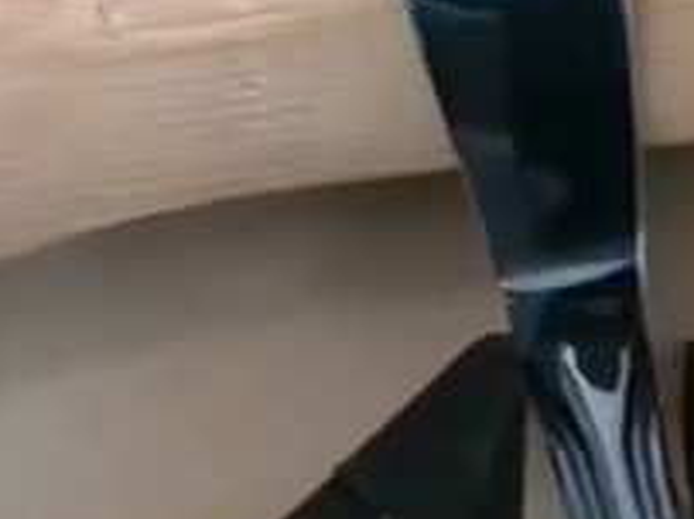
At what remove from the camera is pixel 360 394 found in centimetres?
11.4

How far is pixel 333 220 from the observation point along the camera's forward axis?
0.357 ft

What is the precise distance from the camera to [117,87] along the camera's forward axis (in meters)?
0.101

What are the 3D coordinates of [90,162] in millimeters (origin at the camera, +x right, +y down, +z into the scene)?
(-23, -9, 104)

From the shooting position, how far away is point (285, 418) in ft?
0.383

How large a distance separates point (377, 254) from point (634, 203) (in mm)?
28

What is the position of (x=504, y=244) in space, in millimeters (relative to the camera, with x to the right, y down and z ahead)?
(14, -1, 93)

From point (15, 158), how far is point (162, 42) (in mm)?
19

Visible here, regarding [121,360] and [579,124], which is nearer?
[579,124]

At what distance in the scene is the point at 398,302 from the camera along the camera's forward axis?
0.362 ft

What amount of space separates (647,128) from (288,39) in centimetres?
3.1

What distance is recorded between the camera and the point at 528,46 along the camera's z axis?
0.087m

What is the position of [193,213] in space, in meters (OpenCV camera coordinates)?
(-0.015, -0.005, 0.111)

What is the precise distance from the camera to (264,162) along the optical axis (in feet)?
0.327

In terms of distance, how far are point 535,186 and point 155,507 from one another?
0.190 ft

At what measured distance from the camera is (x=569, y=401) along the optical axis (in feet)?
0.322

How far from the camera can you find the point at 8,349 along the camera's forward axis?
12.0 cm

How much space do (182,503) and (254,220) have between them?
0.109ft

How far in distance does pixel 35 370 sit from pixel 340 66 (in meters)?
0.049
